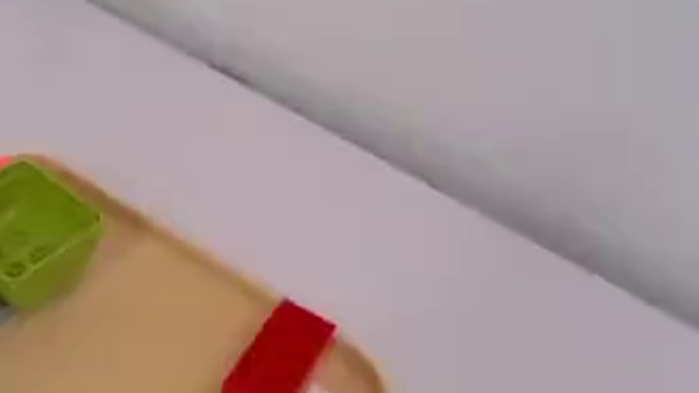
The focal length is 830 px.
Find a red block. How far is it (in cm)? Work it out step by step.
Pixel: (266, 383)
Edge pixels: (249, 346), (304, 382)
Size in pixels = sqrt((304 - 249)^2 + (382 - 346)^2) = 66 px
Physical size ≈ 3.2 cm
Distance from the camera = focal length * physical size / size in pixels = 830 * 3.2 / 66 = 40.2 cm
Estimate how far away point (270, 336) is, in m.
0.413
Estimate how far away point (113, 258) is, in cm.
46.4
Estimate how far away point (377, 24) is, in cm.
55.7
